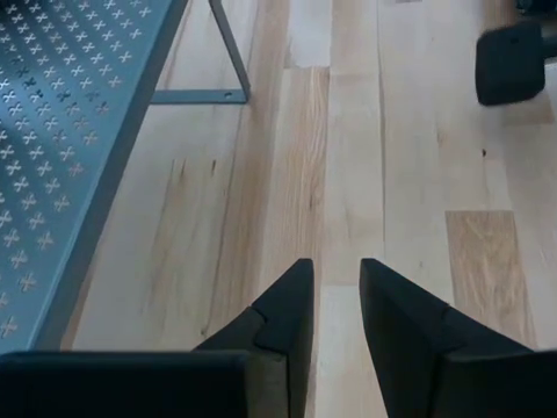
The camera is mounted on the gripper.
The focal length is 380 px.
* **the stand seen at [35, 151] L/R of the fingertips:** Left.
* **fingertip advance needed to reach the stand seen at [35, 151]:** 63 millimetres.
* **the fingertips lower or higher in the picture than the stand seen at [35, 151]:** Lower.
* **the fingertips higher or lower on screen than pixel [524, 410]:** Higher.
